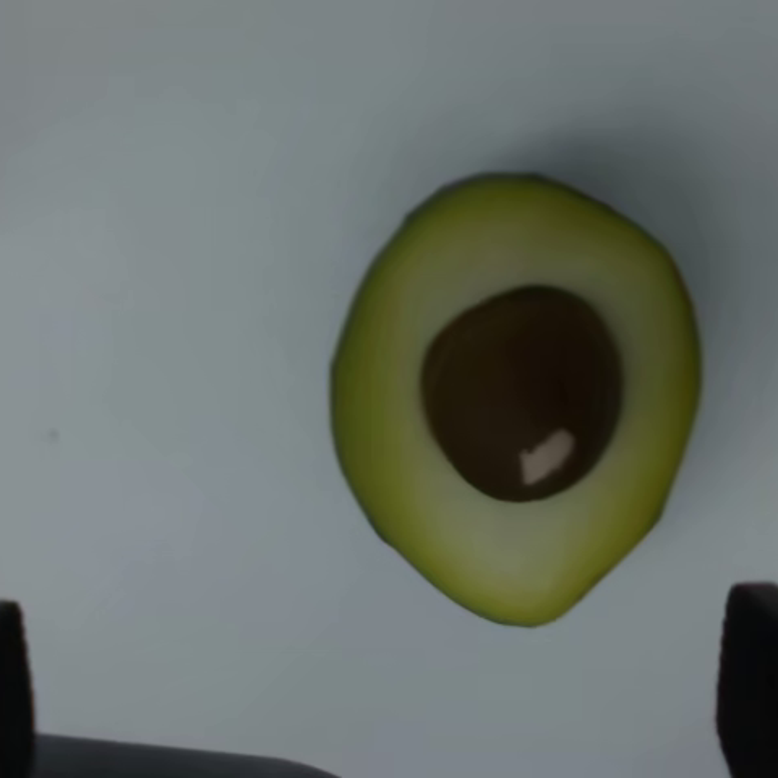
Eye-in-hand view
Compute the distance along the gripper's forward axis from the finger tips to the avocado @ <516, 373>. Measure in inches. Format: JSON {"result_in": 2.4}
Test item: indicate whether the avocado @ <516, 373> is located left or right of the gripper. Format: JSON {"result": "right"}
